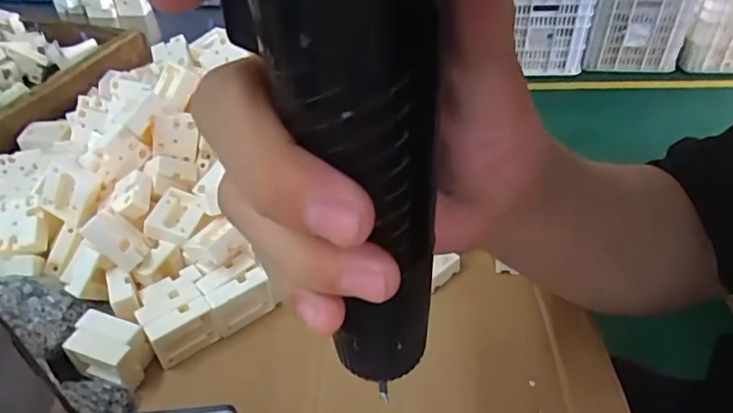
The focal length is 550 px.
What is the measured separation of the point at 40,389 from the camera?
0.580 feet

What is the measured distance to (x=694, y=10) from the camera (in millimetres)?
1989

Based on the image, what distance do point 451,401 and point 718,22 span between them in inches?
88.75

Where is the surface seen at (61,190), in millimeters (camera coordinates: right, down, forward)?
(-189, -10, 341)

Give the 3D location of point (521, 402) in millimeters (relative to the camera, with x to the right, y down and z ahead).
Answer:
(79, 100, 282)

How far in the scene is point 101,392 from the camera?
0.280 metres

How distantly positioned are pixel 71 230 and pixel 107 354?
4.14 inches

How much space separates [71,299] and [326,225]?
0.256 meters

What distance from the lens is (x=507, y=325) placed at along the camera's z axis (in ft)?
0.985

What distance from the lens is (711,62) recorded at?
2079 millimetres

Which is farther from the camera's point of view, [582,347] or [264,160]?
[582,347]

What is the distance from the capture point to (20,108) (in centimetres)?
45.8

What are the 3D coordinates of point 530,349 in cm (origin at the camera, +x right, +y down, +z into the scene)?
(8.8, 7.7, 29.6)

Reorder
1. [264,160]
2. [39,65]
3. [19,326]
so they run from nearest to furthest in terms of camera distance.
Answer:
[264,160] → [19,326] → [39,65]

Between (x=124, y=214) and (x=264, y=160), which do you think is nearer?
(x=264, y=160)

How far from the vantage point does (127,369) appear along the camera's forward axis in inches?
11.76

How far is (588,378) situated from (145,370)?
0.789 ft

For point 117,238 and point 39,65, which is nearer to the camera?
point 117,238

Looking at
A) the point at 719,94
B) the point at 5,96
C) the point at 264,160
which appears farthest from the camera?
the point at 719,94

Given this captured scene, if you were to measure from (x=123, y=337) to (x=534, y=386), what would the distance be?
21.8cm

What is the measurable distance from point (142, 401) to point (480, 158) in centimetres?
24.1

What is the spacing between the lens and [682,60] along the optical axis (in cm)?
210.5

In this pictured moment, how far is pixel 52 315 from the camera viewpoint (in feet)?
0.976
